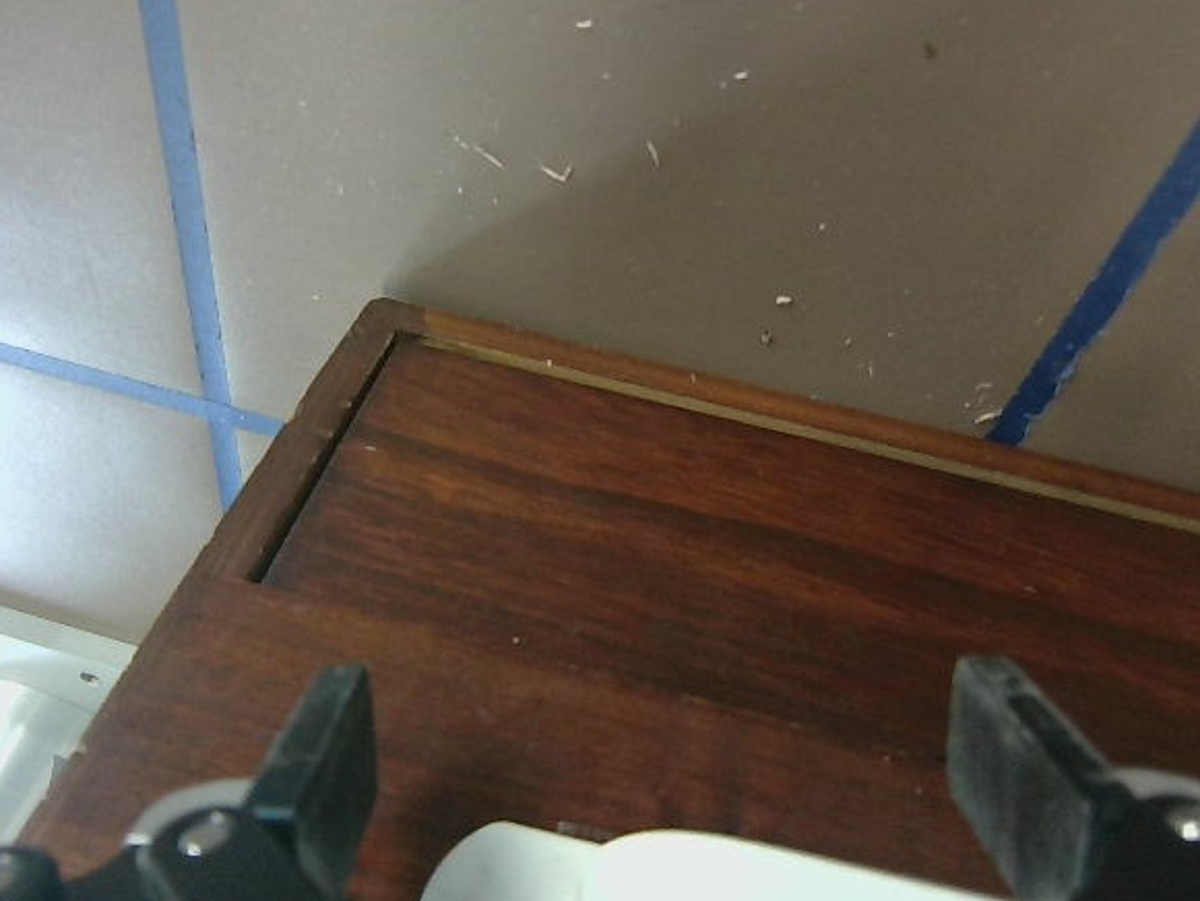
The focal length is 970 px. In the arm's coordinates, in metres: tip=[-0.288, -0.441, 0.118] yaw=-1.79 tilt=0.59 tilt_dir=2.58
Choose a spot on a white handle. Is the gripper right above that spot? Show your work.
White handle: at (699, 881)
Going straight down, the gripper lands at: (744, 259)
Gap right in the image ≈ 0.011 m, after correcting for the viewing angle (in raw pixels, the point is left of the landing spot)
Gap up in the image ≈ -0.037 m
Image right, in the arm's axes = (cos(yaw), sin(yaw)) = (cos(-1.79), sin(-1.79)) = (-0.217, -0.976)
Image up, in the arm's axes = (-sin(yaw), cos(yaw)) = (0.976, -0.217)
Move = gap right * image right + gap up * image up = 0.011 * (-0.217, -0.976) + (-0.037) * (0.976, -0.217) = (-0.038, -0.003) m
Target = tip + move = (-0.288, -0.441) + (-0.038, -0.003) = (-0.326, -0.444) m
Length of the move = sqrt((-0.038)^2 + (-0.003)^2) = 0.038 m
Lined up (within 0.02 m)? 0.038 >= 0.02, so no
